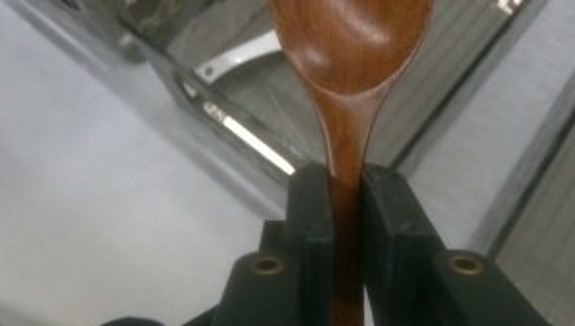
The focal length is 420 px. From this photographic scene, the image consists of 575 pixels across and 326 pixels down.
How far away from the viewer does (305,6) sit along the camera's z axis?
0.269 ft

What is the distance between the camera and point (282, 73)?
0.885 feet

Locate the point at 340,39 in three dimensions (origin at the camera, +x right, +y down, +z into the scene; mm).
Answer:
(11, -25, 83)

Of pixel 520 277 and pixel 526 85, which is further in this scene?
pixel 526 85

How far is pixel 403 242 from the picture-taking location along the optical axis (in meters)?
0.071

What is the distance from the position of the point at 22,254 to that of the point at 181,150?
106 mm

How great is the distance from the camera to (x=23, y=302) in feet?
0.760

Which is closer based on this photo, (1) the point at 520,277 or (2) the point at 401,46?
(2) the point at 401,46

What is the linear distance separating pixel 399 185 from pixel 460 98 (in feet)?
0.474

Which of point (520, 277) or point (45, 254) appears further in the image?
point (45, 254)

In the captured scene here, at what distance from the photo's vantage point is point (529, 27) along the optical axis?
10.56 inches

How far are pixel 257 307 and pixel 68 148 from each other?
0.250 m

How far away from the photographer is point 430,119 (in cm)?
16.8

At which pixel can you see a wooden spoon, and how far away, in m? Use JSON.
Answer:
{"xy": [351, 4], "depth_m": 0.082}

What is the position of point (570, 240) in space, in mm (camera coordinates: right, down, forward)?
(150, 41, 212)

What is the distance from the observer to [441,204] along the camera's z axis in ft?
0.750

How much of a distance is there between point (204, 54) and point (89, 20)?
0.247ft

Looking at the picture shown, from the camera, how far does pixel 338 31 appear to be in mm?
83
